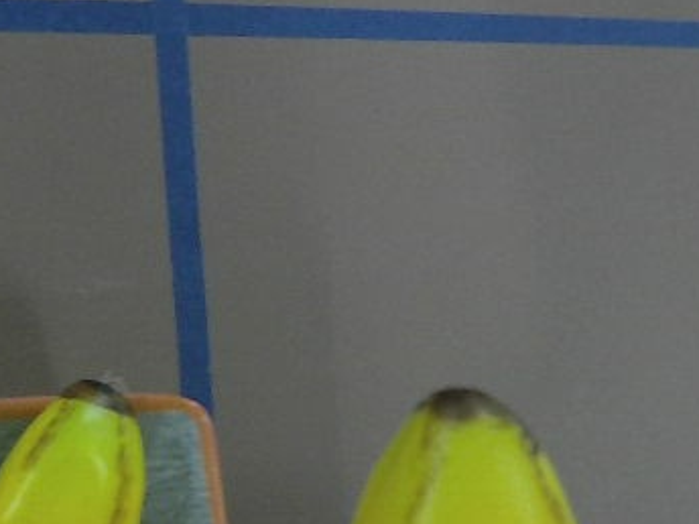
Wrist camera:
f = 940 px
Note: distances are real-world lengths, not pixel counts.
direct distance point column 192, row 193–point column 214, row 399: 2.6 inches
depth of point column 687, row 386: 14.5 inches
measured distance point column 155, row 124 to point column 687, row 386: 8.9 inches
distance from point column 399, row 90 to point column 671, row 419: 6.6 inches
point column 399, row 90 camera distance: 12.7 inches
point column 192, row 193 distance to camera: 11.8 inches
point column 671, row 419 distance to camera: 14.4 inches
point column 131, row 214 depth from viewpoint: 11.6 inches
